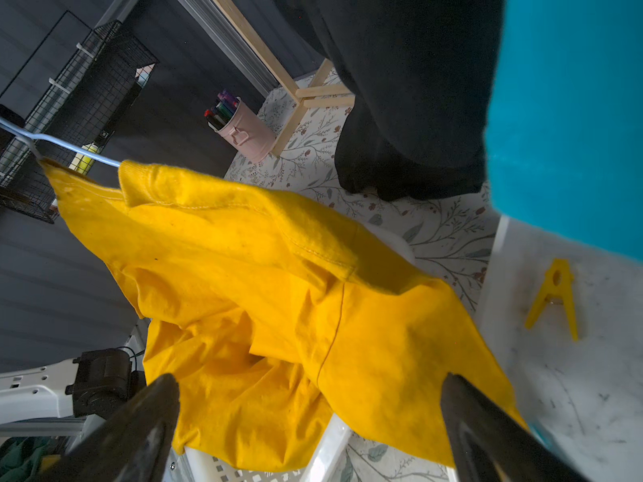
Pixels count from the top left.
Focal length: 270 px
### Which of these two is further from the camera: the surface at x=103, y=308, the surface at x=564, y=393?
The surface at x=103, y=308.

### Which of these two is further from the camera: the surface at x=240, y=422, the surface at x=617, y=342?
The surface at x=240, y=422.

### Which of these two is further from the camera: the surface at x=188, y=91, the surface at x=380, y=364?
The surface at x=188, y=91.

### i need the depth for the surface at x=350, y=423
Approx. 17.0 centimetres.

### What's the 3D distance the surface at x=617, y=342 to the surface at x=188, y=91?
Approx. 88.8 centimetres.

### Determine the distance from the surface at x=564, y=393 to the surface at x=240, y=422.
Approx. 26.7 centimetres.

